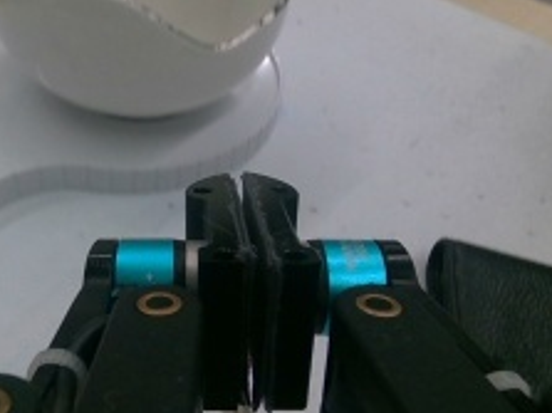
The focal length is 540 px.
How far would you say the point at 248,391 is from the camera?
0.086 meters

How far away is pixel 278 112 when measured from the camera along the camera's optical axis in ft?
0.983

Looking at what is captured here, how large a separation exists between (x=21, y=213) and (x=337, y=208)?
0.471ft

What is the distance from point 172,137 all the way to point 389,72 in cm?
16.4

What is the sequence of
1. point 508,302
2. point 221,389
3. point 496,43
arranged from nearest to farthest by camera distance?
point 221,389 < point 508,302 < point 496,43

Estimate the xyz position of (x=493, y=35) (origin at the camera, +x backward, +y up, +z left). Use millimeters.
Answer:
(-410, 121, -151)

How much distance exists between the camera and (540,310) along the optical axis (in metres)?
0.227

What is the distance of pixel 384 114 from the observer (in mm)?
318

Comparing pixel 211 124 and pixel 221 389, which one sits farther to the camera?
pixel 211 124

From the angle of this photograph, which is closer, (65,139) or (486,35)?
(65,139)

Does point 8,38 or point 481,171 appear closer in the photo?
point 8,38

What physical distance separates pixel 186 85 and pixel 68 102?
0.187ft

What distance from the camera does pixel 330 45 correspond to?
0.358m

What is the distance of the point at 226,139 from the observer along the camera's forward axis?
0.256 metres

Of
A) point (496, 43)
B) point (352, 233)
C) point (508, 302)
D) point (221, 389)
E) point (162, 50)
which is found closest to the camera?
point (221, 389)

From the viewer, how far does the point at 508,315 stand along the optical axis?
0.221 meters

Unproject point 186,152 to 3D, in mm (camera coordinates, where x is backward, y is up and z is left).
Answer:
(-244, 25, 41)

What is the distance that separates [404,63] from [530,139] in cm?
8.7

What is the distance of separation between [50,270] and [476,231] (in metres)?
0.195

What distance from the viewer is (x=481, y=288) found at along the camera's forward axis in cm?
22.6

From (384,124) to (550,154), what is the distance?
9.3 cm

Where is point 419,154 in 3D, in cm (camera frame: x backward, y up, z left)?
(-30.1, 2.7, -7.4)

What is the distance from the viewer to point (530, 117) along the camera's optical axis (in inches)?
13.67
